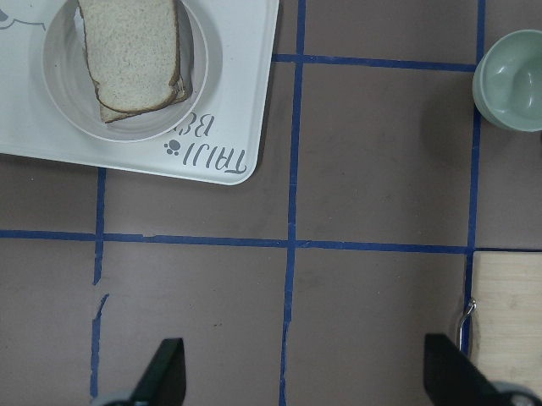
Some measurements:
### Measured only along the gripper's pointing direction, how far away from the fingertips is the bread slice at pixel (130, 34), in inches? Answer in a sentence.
Depth-wise, along the approach, the bread slice at pixel (130, 34) lies in front of the fingers by 12.4 in.

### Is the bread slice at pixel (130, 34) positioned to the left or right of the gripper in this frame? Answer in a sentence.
Horizontally, the bread slice at pixel (130, 34) is offset from the gripper to the left.

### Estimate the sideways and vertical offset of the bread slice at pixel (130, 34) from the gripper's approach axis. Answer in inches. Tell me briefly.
The gripper should go 6.9 in left and 8.6 in up.

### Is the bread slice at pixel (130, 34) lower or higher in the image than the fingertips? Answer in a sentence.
The bread slice at pixel (130, 34) is higher in the image.

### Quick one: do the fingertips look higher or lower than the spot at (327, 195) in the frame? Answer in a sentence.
In the frame, the fingertips appear lower than the spot at (327, 195).

